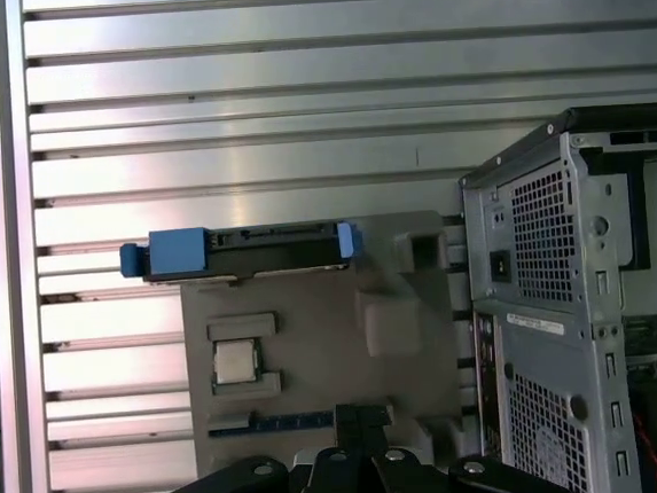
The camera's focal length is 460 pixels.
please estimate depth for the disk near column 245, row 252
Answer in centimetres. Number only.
22.2
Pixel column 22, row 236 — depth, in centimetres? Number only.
37.5
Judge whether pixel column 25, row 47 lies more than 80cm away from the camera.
no
